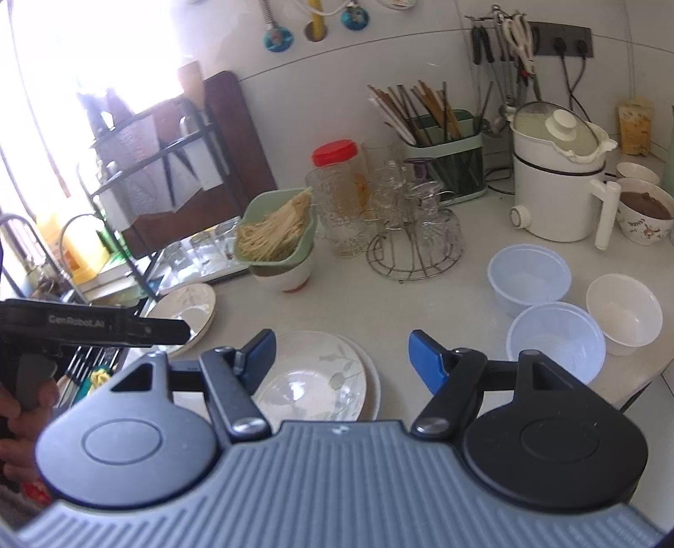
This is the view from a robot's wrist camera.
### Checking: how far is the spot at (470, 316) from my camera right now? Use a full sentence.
In this image, the depth of the spot at (470, 316) is roughly 38.6 cm.

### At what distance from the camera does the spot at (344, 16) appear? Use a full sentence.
Along the camera's viewing axis, the spot at (344, 16) is 46.7 cm out.

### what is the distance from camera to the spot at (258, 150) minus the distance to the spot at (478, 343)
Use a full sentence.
Depth-wise, the spot at (258, 150) exceeds the spot at (478, 343) by 22.3 cm.

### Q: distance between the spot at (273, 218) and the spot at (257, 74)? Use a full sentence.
The 3D distance between the spot at (273, 218) and the spot at (257, 74) comes to 32.4 cm.

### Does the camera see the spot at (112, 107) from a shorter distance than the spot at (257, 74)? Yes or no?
yes

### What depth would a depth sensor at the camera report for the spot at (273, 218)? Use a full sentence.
In camera coordinates, the spot at (273, 218) has a depth of 46.0 cm.

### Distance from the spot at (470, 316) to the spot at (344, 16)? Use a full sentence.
The spot at (344, 16) and the spot at (470, 316) sit about 57.4 cm from each other.

